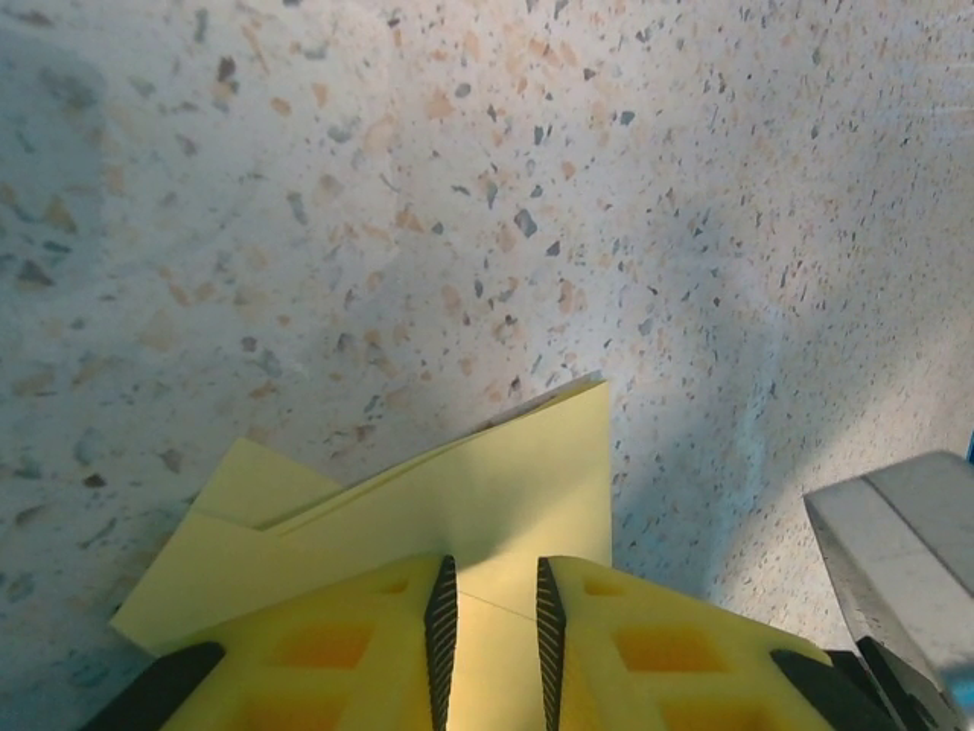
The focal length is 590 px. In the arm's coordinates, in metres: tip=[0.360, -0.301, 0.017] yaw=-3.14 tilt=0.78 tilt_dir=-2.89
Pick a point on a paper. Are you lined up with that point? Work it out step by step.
Paper: pixel (504, 488)
Where the gripper would land if lowered vertically: (472, 567)
Gap right in the picture: about 0.007 m
Gap up in the picture: about 0.012 m
Picture right, in the arm's axes = (cos(yaw), sin(yaw)) = (cos(-3.14), sin(-3.14)) = (-1.000, -0.002)
Picture up, in the arm's axes = (-sin(yaw), cos(yaw)) = (0.002, -1.000)
Move = gap right * picture right + gap up * picture up = 0.007 * (-1.000, -0.002) + 0.012 * (0.002, -1.000) = (-0.007, -0.012) m
New position = tip + move = (0.360, -0.301) + (-0.007, -0.012) = (0.353, -0.313) m
Length of the move = sqrt((-0.007)^2 + (-0.012)^2) = 0.014 m
Lined up (within 0.02 m)? 0.014 < 0.02, so yes
